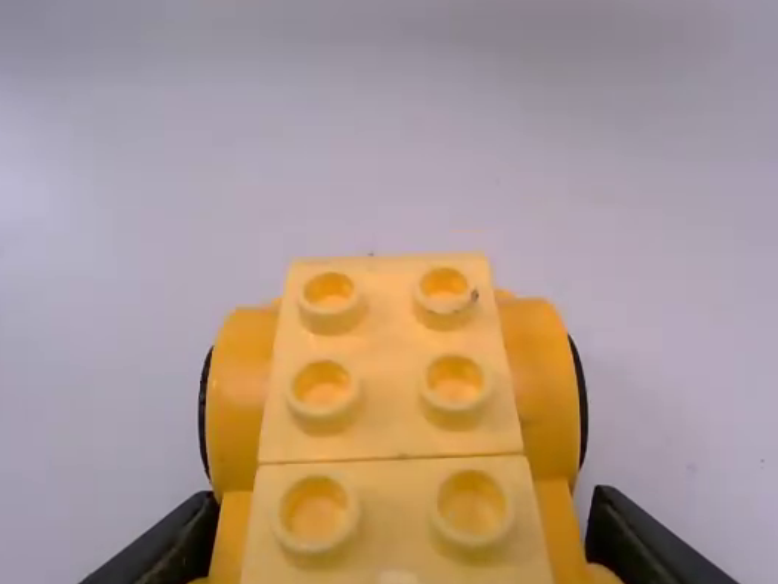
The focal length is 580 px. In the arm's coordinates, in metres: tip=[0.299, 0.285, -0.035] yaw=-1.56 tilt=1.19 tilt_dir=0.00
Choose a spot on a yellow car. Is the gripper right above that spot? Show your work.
Yellow car: pixel (394, 429)
Spot straight below the gripper: (407, 523)
Offset right in the picture ≈ -0.003 m
Offset up in the picture ≈ -0.002 m
Picture right, in the arm's axes = (cos(yaw), sin(yaw)) = (cos(-1.56), sin(-1.56)) = (0.011, -1.000)
Picture up, in the arm's axes = (-sin(yaw), cos(yaw)) = (1.000, 0.011)
Move = offset right × picture right + offset up × picture up = -0.003 × (0.011, -1.000) + (-0.002) × (1.000, 0.011) = (-0.002, 0.003) m
New position = tip + move = (0.299, 0.285) + (-0.002, 0.003) = (0.297, 0.288) m
Length of the move = √((-0.002)² + 0.003²) = 0.004 m
Lined up (within 0.02 m)? 0.004 < 0.02, so yes
